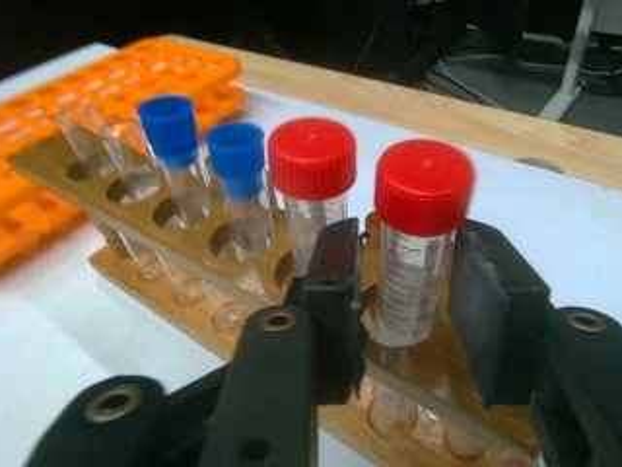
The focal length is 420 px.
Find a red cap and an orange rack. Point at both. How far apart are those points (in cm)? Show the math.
Red cap: at (424, 187), depth ~ 6.9 cm
Orange rack: at (12, 216), depth ~ 26.1 cm
Difference in the image plane ~ 22.9 cm
Depth difference = 26.1 - 6.9 = 19.2 cm
Distance = sqrt(difference in the image plane**2 + depth difference**2) = sqrt(22.9**2 + 19.2**2) = 29.9 cm
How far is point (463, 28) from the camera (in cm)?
196.6
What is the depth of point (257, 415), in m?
0.050
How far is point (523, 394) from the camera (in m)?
0.076
